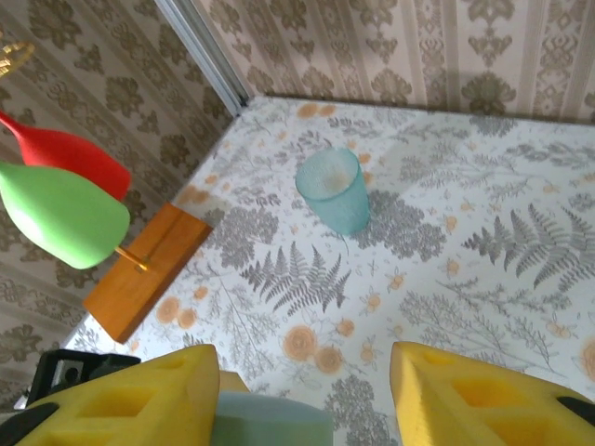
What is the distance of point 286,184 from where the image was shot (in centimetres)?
57.2

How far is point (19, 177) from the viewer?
316mm

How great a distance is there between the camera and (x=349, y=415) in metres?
0.361

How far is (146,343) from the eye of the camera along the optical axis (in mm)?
507

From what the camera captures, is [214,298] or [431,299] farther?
[214,298]

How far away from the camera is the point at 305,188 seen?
1.416 feet

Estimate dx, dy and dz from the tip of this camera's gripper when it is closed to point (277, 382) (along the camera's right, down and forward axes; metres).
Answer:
(-0.027, 0.144, 0.314)

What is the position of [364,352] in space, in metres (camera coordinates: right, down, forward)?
(0.069, 0.139, 0.389)

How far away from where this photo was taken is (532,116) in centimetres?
47.9

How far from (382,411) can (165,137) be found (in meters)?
0.598

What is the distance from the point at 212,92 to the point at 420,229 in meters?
0.536

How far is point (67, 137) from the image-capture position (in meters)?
0.401

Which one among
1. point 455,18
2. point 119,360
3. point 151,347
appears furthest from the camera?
point 151,347

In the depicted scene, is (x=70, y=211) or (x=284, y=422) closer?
(x=284, y=422)

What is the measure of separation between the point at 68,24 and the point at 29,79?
0.101 metres

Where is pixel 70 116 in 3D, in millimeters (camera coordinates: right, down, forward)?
(-361, -166, 563)

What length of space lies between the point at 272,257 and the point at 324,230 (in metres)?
0.081

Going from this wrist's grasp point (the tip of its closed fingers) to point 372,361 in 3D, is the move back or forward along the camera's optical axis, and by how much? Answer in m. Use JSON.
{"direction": "forward", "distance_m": 0.288}

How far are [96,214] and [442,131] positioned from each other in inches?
17.65

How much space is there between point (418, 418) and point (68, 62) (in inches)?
26.10

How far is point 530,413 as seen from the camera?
0.059m

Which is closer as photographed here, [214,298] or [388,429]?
[388,429]

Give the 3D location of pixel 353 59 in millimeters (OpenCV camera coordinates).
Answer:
(83, -254, 563)

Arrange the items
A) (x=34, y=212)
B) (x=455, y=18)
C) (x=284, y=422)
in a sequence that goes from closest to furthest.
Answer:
1. (x=284, y=422)
2. (x=34, y=212)
3. (x=455, y=18)

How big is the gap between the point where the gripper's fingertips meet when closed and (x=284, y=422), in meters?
0.017

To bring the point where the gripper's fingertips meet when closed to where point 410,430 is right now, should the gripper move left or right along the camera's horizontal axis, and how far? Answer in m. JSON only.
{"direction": "right", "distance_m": 0.023}

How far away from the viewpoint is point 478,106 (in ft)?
1.677
